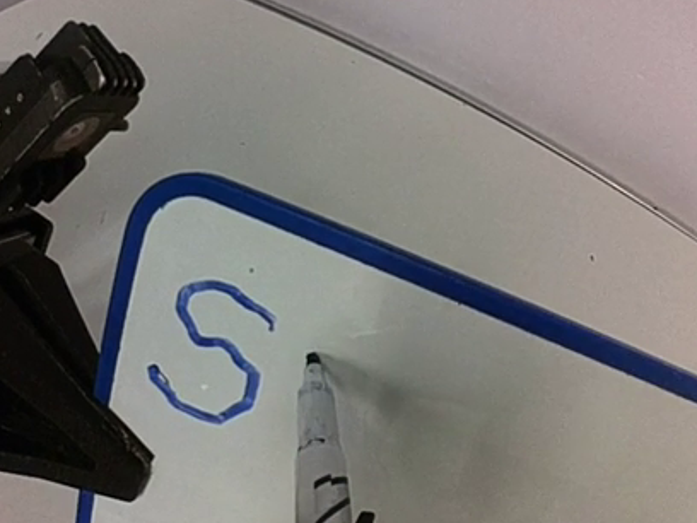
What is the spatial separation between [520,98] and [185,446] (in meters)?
0.494

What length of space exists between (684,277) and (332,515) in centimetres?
44.2

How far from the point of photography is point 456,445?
0.442 feet

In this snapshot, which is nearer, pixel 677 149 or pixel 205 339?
pixel 205 339

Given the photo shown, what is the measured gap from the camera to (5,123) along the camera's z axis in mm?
125

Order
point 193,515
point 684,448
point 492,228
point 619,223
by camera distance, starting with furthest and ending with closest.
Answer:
point 619,223, point 492,228, point 193,515, point 684,448

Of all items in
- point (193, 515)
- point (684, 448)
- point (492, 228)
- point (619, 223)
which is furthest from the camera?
point (619, 223)

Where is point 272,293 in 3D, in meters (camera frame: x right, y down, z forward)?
(-0.018, 0.007, 0.136)

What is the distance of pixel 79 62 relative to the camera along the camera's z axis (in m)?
0.124

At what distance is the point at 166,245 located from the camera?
13.9cm

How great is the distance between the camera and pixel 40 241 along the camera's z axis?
20.0cm

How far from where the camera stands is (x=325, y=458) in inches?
4.15

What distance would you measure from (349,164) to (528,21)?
22.3 cm

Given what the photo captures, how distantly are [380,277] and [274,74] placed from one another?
1.401 ft

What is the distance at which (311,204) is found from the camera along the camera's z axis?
1.368ft

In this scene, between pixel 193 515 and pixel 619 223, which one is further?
pixel 619 223

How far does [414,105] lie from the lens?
515 millimetres

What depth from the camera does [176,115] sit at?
18.00 inches

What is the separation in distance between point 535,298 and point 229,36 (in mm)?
380

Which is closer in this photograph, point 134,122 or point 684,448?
point 684,448

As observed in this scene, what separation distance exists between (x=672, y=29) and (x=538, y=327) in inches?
16.63

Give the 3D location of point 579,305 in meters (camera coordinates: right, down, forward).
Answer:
(0.165, 0.031, 0.397)

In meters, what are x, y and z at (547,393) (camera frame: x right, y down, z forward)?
(0.045, 0.030, 0.126)
